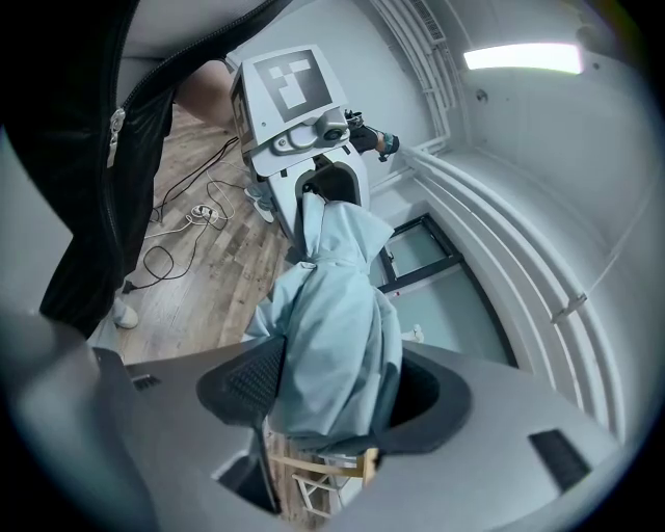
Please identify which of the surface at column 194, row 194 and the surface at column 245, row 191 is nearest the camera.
the surface at column 194, row 194
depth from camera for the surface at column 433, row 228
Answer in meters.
2.0 m
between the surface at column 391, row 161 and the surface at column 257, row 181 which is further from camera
the surface at column 391, row 161
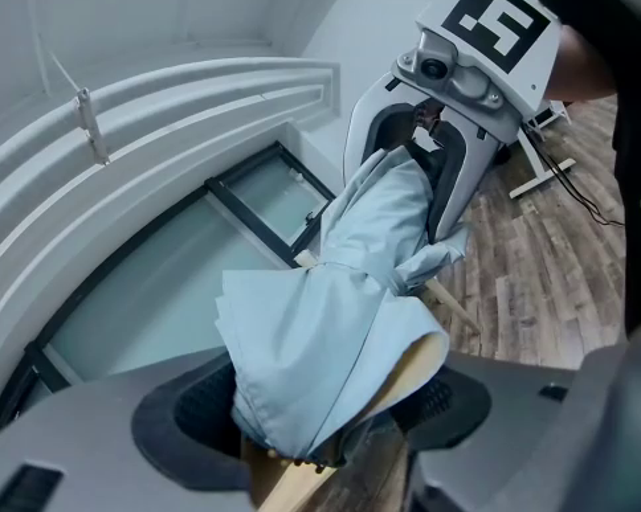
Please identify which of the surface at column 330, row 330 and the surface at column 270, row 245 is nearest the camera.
the surface at column 330, row 330
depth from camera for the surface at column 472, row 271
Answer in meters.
1.3 m
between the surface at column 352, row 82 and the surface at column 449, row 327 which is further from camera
the surface at column 352, row 82
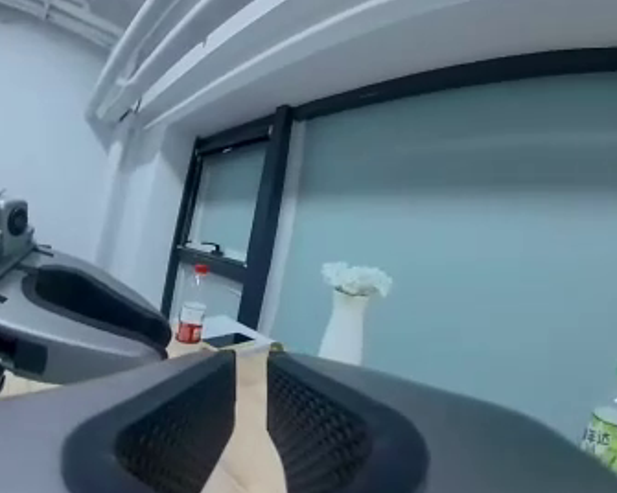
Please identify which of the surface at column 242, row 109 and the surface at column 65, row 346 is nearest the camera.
the surface at column 65, row 346
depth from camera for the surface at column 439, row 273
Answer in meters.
1.0 m
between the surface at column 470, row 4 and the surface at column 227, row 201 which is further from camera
the surface at column 227, row 201
